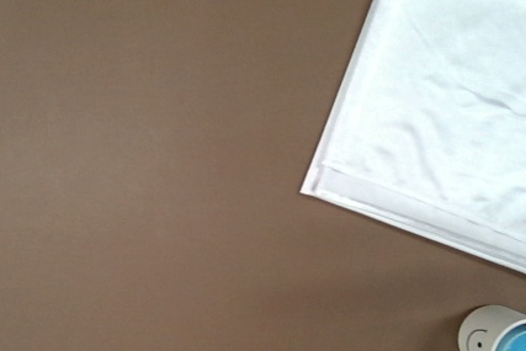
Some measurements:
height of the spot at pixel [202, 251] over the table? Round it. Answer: approximately 0.00m
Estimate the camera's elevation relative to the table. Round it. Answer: approximately 0.60m
